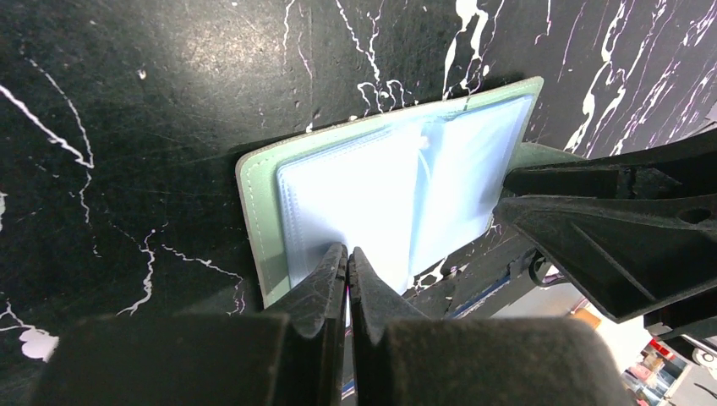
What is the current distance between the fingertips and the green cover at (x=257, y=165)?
5.3 centimeters
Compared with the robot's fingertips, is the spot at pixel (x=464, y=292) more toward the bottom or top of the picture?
bottom
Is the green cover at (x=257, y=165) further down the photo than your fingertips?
no
